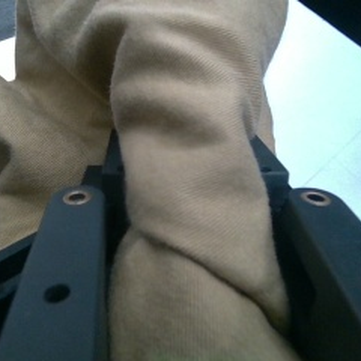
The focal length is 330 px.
The picture puts the cloth located at column 192, row 164 at a depth of 0.072 m.
Measured from the camera, the point at column 250, row 342 is 0.062 m away.
Comparing how far the point at column 71, row 129 and the point at column 311, row 265 are from the camera, the nearer is the point at column 311, row 265.
